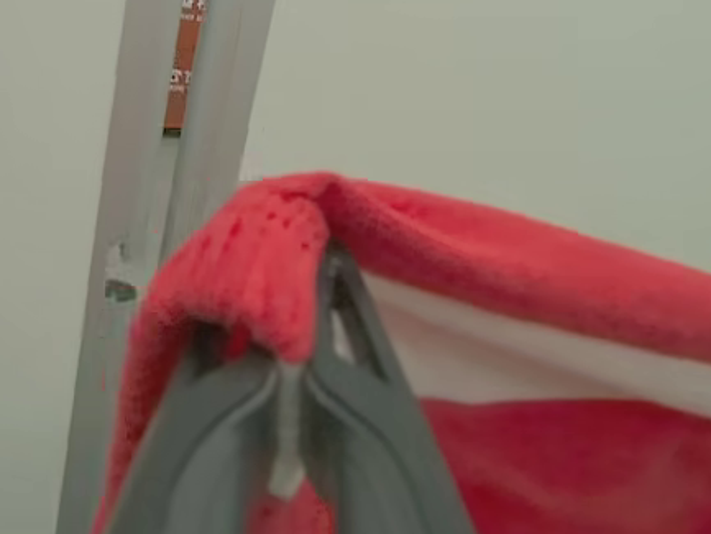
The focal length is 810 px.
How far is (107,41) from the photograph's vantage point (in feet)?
1.29

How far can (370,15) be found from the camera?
0.46m

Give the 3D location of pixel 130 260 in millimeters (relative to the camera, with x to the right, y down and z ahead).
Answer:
(-129, -4, 451)

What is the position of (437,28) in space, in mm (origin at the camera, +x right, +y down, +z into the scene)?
(49, -143, 480)

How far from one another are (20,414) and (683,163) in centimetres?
49.8

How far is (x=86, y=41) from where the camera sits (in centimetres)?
38.9

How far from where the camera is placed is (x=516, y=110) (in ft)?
1.75

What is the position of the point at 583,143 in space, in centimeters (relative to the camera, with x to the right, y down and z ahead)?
(15.6, -8.6, 57.0)

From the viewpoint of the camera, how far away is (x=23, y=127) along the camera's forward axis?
39.2cm

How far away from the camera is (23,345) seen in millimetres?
441

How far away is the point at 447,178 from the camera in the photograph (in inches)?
20.82

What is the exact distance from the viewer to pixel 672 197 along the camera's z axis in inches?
24.92

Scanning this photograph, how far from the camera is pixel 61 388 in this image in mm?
464
